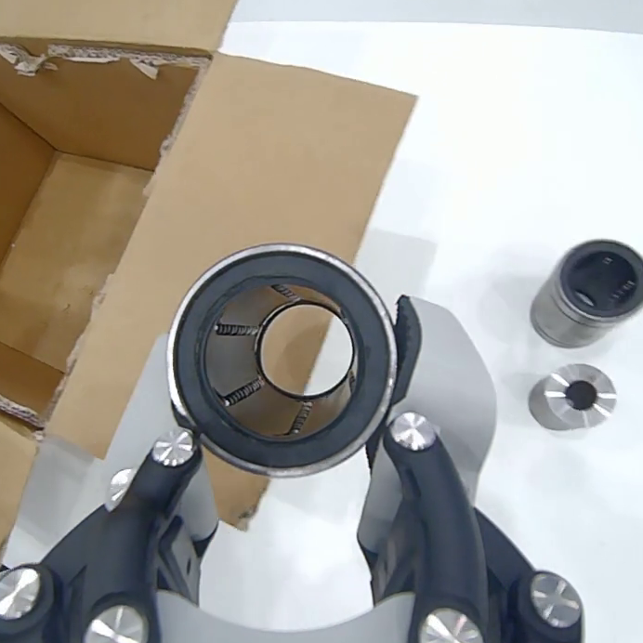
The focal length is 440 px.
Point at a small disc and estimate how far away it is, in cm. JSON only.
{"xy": [571, 395], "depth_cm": 25.8}
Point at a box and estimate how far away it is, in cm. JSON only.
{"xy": [1, 170], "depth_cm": 44.0}
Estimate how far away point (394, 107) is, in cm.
21.8
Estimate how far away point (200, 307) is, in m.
0.10
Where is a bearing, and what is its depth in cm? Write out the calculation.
Position in the image: (217, 386)
Opposite edges: (282, 244), (282, 477)
Size in the image = 477 - 244 = 233 px
Physical size ≈ 5.1 cm
Depth = focal length × physical size / size in the image = 440 × 5.1 / 233 = 9.6 cm
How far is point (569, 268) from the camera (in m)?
0.26
